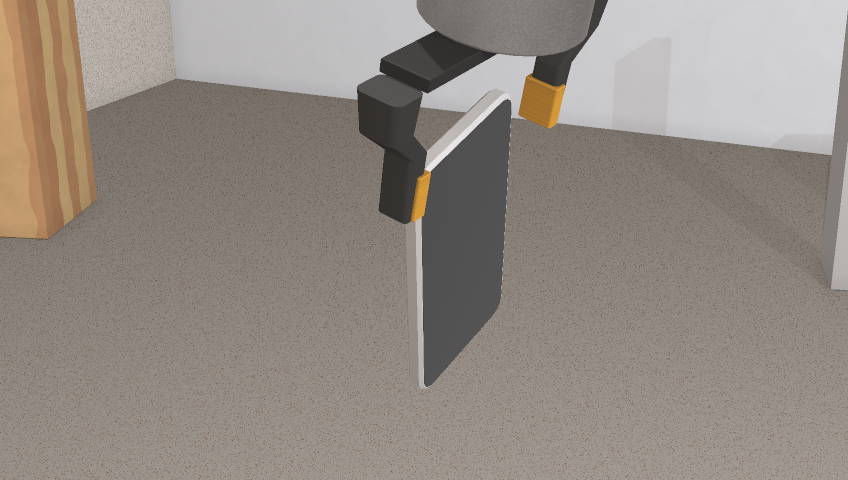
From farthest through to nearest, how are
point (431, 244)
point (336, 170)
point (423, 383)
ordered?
point (336, 170), point (423, 383), point (431, 244)

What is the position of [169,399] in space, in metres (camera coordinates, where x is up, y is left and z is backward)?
(-0.258, 0.412, -2.003)

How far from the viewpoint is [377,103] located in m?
0.43

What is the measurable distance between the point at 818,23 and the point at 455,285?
2.76 m

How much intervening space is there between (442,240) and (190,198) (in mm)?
2473

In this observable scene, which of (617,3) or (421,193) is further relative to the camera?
(617,3)

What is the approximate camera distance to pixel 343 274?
8.134 ft

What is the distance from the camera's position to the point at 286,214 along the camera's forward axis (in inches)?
110.67

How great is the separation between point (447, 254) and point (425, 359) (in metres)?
0.06

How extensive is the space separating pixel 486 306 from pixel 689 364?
156.8 centimetres

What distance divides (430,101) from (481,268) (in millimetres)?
3101

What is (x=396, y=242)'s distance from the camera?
2.64 metres

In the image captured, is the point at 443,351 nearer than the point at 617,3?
Yes

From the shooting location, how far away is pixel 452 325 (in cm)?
56.7

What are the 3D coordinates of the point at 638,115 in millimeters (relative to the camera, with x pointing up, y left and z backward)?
(339, -584, -3367)

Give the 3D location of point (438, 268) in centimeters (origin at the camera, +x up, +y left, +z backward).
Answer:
(-1.2, -0.6, -52.5)

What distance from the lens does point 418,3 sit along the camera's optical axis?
0.47m

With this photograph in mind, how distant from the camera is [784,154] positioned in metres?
3.18

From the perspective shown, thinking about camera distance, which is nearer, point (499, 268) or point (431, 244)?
point (431, 244)

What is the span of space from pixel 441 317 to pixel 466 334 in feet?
0.13

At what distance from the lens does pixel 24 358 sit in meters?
2.15

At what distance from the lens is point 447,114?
3581 mm

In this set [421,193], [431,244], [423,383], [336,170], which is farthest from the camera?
[336,170]
